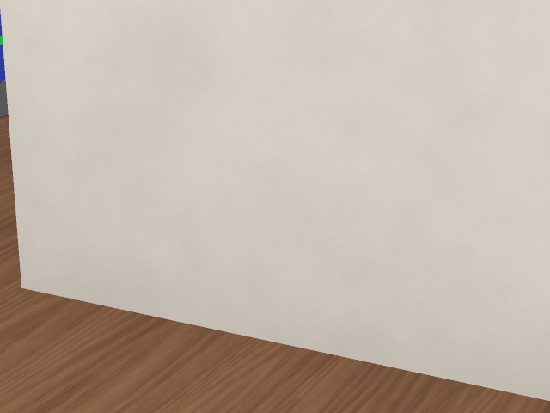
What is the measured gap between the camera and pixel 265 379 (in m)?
0.532

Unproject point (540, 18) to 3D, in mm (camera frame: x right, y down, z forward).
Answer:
(95, -67, 466)

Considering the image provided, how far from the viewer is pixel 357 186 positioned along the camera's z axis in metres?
0.520

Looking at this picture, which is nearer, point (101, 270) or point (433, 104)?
point (433, 104)

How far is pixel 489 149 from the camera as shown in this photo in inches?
19.34

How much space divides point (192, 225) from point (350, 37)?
0.375 feet

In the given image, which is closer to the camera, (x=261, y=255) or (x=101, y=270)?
(x=261, y=255)

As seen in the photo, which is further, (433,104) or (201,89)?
(201,89)

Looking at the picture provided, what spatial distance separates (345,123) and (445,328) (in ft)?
0.303

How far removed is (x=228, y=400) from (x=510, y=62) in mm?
171

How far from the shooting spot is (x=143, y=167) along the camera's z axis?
559 mm

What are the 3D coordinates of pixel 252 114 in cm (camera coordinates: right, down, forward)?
(-0.9, -3.7, 52.8)

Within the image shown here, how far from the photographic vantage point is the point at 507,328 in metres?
0.514

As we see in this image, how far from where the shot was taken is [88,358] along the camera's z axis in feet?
1.800

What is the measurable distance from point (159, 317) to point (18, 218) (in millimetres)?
80

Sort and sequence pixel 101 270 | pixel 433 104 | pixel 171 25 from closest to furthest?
1. pixel 433 104
2. pixel 171 25
3. pixel 101 270

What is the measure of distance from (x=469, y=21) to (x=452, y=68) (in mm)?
19

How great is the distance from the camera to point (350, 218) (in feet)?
1.726

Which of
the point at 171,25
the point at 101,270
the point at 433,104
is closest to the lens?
the point at 433,104

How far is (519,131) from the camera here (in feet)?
1.588

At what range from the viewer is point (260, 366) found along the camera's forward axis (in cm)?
54.3

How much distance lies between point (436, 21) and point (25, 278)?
239 millimetres

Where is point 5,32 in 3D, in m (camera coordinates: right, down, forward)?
(-0.117, -0.075, 0.565)
